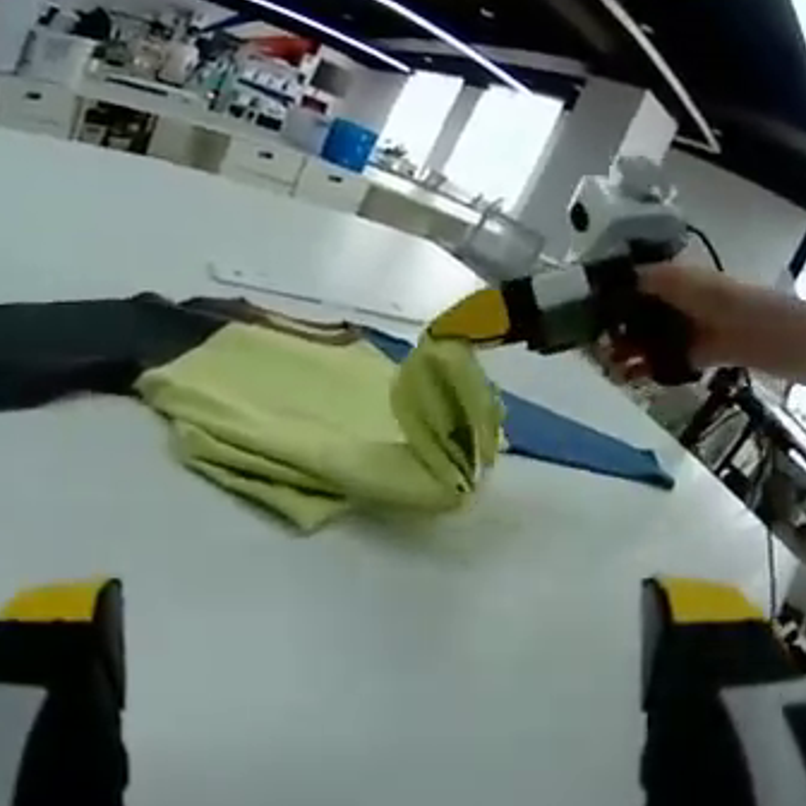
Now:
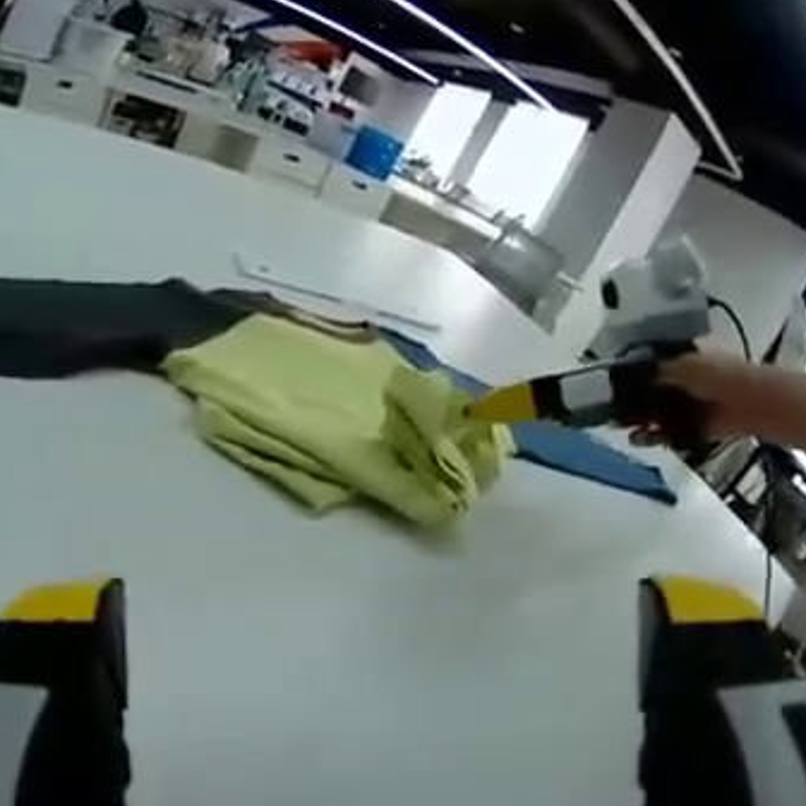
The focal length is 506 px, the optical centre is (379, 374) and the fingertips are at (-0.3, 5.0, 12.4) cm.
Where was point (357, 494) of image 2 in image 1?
[347, 506]
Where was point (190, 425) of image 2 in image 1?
[168, 449]
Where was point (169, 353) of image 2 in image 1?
[142, 373]
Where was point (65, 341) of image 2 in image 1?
[37, 368]
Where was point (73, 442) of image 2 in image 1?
[49, 476]
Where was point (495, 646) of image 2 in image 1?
[497, 651]
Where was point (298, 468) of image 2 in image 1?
[283, 484]
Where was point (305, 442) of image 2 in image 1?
[289, 455]
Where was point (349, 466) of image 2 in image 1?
[336, 473]
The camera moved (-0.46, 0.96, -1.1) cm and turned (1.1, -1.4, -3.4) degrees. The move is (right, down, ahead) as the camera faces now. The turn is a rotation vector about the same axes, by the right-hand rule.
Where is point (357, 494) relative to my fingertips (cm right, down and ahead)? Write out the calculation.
In image 1: (347, 506)
Lens distortion: small
Corrected for the turn = (347, 506) rotated by (-1.1, 1.4, 3.4) degrees = (351, 514)
Shift in y = 514 - 494 = 20 px
Pixels from centre = 514 - 374 = 140 px
Depth = (focal length × move down - pixels from centre × move ahead) / shift = (506 × 0.96 - 140 × (-1.1)) / 20 = (485.76 - (-154)) / 20 = 639.76 / 20 = 32.0 cm
Right of the camera ≈ -1.4 cm
Down from the camera ≈ 7.8 cm
From the fingertips = (right, down, depth) - fingertips = (-1.4, 7.8, 32.0) - (-0.3, 5.0, 12.4) = (-1.1, 2.8, 19.6) cm
If I closed now, would that point be between the fingertips? no
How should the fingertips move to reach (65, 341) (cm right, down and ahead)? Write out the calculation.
In image 1: (37, 368)
Lens distortion: significant, but it mostly cancels in the depth
Corrected for the turn = (37, 368) rotated by (-1.1, 1.4, 3.4) degrees = (56, 358)
Shift in y = 358 - 341 = 17 px
Pixels from centre = 358 - 374 = -16 px
Depth = (focal length × move down - pixels from centre × move ahead) / shift = (506 × 0.96 - (-16) × (-1.1)) / 17 = (485.76 - 17.6) / 17 = 468.16 / 17 = 27.5 cm
Right of the camera ≈ -19.8 cm
Down from the camera ≈ -2.1 cm
From the fingertips = (right, down, depth) - fingertips = (-19.8, -2.1, 27.5) - (-0.3, 5.0, 12.4) = (-19.5, -7.1, 15.1) cm
If I closed now, would that point be between the fingertips? no
